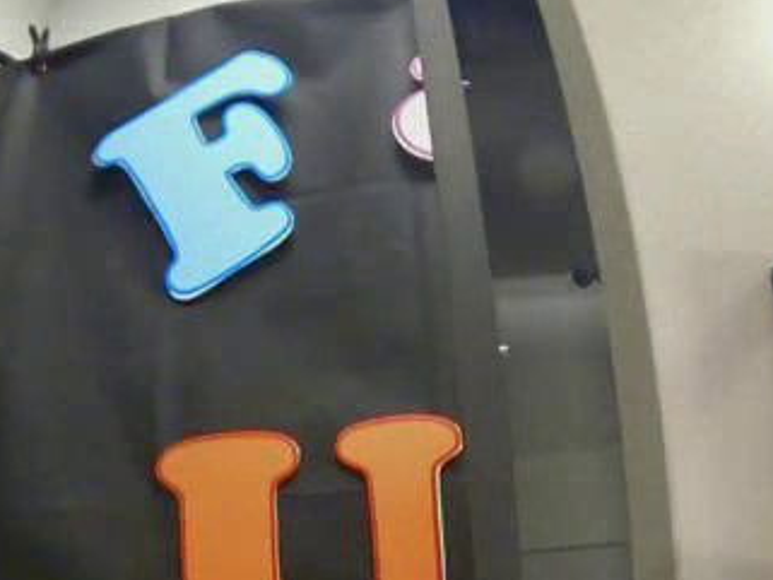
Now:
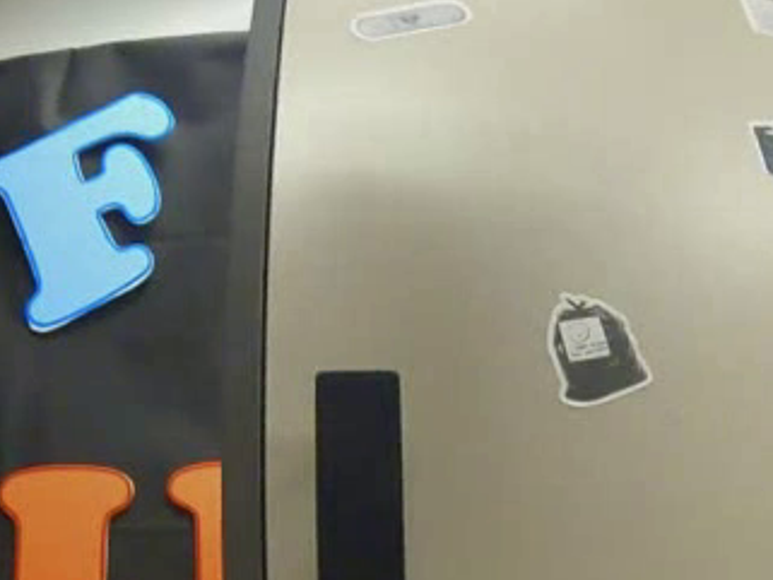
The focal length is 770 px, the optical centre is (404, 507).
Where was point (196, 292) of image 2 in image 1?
[341, 244]
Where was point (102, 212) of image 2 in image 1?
[232, 174]
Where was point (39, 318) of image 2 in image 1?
[180, 287]
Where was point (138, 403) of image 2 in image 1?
[294, 364]
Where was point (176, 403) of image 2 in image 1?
[335, 360]
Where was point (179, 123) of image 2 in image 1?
[296, 78]
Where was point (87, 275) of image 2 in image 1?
[225, 238]
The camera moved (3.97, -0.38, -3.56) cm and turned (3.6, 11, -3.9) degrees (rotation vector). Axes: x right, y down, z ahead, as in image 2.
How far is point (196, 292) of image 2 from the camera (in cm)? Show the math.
Same point in image 1: (341, 244)
Lens distortion: too large to triangulate
Depth ~ 78.5 cm
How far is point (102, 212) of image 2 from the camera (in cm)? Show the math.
Same point in image 1: (232, 174)
Lens distortion: too large to triangulate
Depth ~ 79.6 cm
